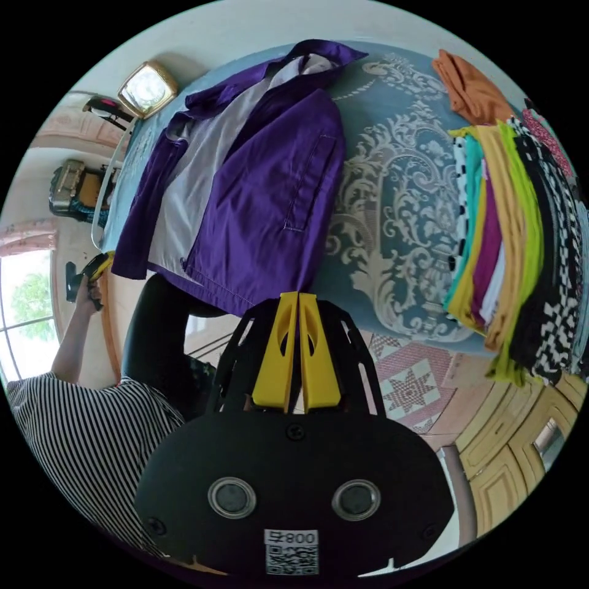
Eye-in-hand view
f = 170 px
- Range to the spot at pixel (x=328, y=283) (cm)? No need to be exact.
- 26 centimeters
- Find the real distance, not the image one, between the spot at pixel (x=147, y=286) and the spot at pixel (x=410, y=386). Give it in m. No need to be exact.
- 1.23 meters
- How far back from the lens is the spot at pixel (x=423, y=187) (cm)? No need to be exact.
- 20 centimeters
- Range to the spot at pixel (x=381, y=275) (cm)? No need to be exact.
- 24 centimeters
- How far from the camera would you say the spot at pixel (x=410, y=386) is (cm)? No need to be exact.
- 77 centimeters
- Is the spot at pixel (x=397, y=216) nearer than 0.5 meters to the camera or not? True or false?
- true
